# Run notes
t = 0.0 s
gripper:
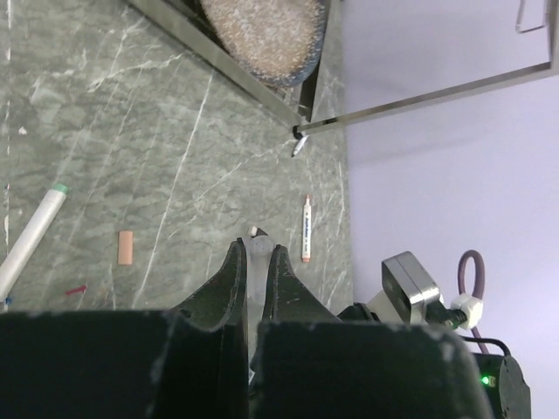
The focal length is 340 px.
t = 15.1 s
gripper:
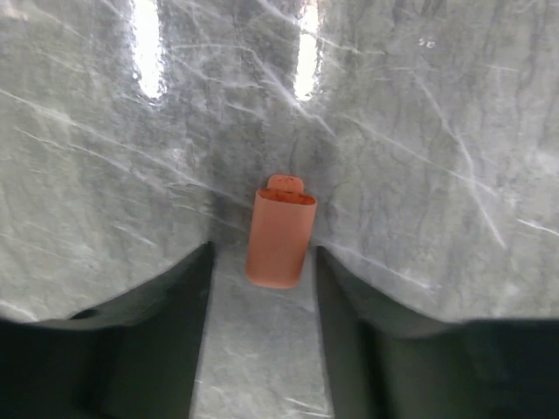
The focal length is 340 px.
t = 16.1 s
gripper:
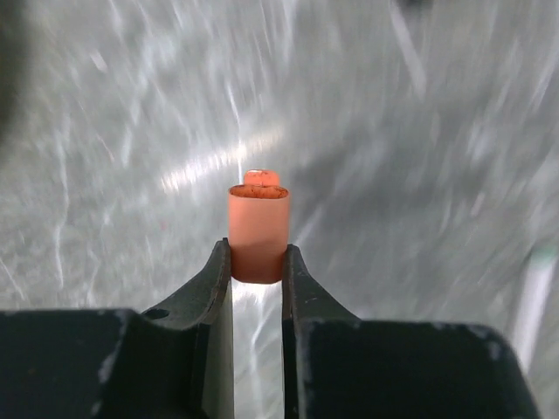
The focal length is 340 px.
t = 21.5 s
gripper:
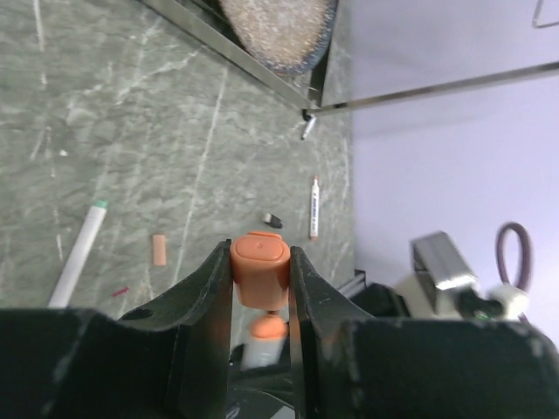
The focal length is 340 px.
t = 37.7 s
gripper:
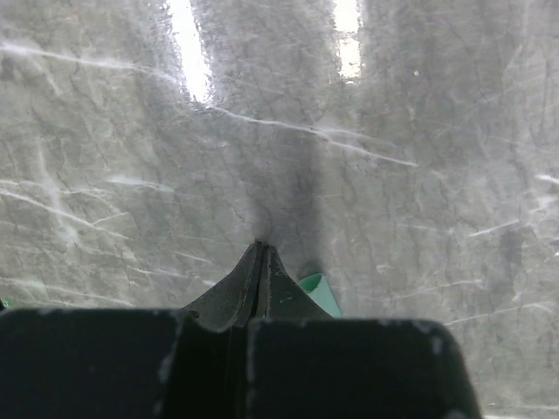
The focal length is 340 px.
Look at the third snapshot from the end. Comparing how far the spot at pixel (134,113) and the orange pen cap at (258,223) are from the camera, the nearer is the orange pen cap at (258,223).
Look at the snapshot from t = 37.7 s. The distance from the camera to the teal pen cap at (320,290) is 0.153 meters.
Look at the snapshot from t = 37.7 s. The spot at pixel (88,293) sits 0.165 meters from the camera.
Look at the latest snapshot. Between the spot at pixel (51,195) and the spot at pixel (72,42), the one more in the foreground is the spot at pixel (72,42).
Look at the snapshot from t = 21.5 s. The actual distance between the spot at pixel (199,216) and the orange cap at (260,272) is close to 0.273 meters.
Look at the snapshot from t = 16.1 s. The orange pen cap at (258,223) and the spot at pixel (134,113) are 0.144 meters apart.
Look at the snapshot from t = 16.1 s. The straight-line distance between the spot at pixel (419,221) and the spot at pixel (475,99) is 0.080 meters.
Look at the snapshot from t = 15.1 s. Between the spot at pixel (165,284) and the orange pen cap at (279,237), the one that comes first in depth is the spot at pixel (165,284).
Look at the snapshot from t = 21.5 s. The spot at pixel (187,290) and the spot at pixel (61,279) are 0.229 meters apart.
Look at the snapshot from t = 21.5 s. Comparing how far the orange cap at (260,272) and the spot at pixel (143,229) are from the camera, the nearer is the orange cap at (260,272).
